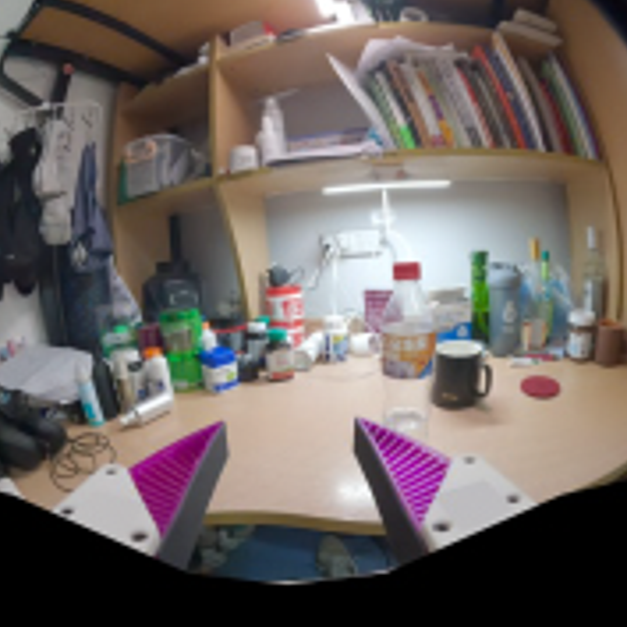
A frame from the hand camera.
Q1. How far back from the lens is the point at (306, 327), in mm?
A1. 1000 millimeters.

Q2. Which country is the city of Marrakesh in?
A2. Marrakesh is in Morocco.

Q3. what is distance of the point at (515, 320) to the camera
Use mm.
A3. 636 millimeters.

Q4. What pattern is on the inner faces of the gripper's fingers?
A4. Parallel ridges

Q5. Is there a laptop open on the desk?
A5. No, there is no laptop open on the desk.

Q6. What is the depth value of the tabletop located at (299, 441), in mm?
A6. 437 millimeters.

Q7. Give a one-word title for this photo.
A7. Workspace

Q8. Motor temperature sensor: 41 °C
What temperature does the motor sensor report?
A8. The motor sensor reports 41 °C.

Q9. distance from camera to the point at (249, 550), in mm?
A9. 923 millimeters.

